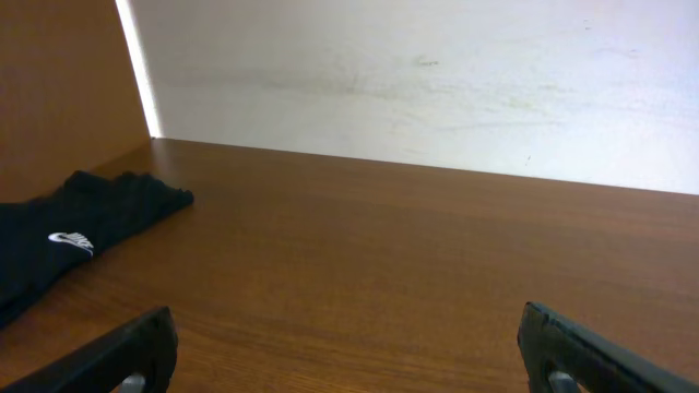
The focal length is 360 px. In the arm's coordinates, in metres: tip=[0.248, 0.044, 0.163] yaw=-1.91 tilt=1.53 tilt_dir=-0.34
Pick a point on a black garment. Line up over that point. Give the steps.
Black garment: at (59, 228)
Where the gripper would land: below the image
Offset right in the image ≈ -0.313 m
Offset up in the image ≈ 0.249 m
Image right, in the arm's axes = (cos(yaw), sin(yaw)) = (cos(-1.91), sin(-1.91)) = (-0.333, -0.943)
Image up, in the arm's axes = (-sin(yaw), cos(yaw)) = (0.943, -0.333)
Move = offset right · image right + offset up · image up = -0.313 · (-0.333, -0.943) + 0.249 · (0.943, -0.333) = (0.339, 0.212) m
Goal = tip + move = (0.248, 0.044) + (0.339, 0.212) = (0.587, 0.256) m
Distance to move = √(0.339² + 0.212²) = 0.400 m
Lined up to begin with (within 0.02 m)? 0.400 ≥ 0.02, so no
